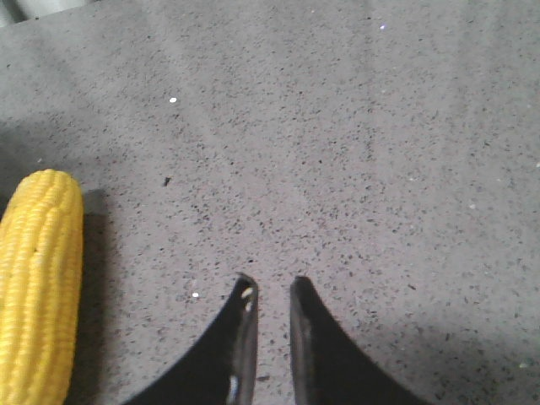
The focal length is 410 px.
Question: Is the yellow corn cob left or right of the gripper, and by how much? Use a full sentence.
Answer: The lateral move that lines the hand up with the yellow corn cob is 12.9 centimetres to the left.

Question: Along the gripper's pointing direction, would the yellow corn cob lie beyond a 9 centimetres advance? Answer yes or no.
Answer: Yes.

